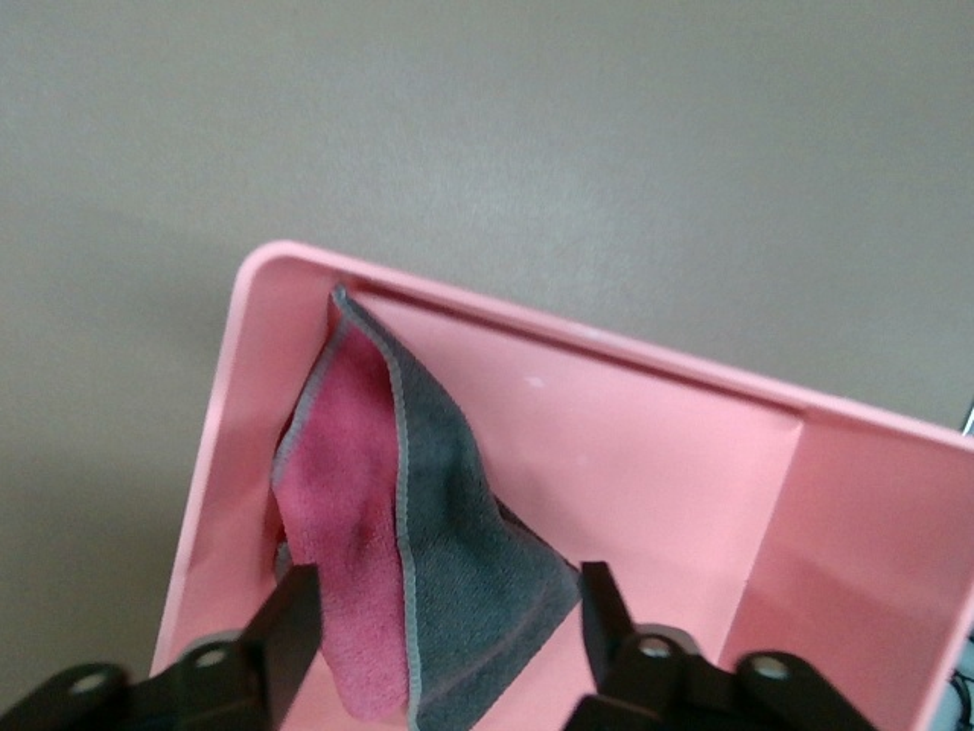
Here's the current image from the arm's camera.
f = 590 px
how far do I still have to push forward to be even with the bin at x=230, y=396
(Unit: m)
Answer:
About 0.013 meters, forward only.
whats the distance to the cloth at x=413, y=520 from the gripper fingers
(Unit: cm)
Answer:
The gap is 7.0 centimeters.
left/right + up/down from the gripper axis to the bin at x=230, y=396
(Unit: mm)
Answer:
Shift 65 millimeters left and 50 millimeters up.
